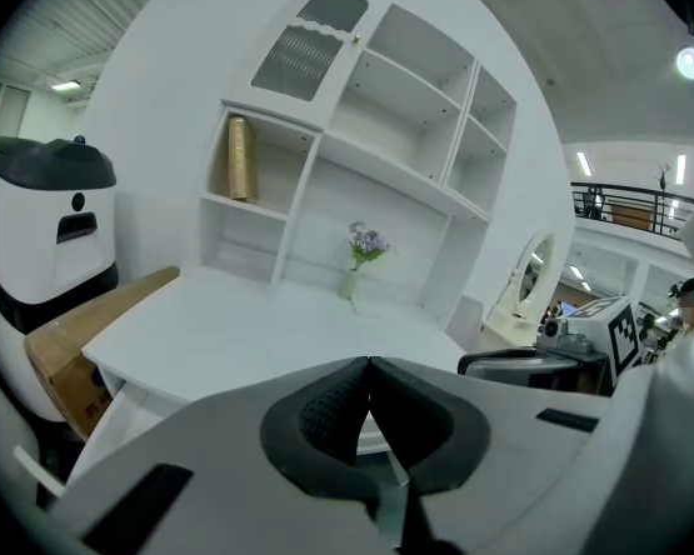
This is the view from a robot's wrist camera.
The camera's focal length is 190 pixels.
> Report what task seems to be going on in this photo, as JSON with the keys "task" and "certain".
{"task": "unclear; an open-shelf desk is in front of the gripper", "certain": false}
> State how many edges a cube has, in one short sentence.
A cube has 12 edges.
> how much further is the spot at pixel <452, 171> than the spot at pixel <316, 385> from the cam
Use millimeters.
around 713 millimeters
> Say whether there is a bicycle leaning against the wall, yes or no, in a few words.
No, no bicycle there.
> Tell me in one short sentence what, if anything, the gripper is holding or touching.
The gripper doesn't appear to be holding anything.
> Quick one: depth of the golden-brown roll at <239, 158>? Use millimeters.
around 435 millimeters
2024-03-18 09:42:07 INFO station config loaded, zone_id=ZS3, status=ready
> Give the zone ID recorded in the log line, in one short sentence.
The zone ID is ZS3.
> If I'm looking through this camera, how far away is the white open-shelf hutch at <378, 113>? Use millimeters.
around 646 millimeters
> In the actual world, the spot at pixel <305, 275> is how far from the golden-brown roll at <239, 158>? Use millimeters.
around 509 millimeters
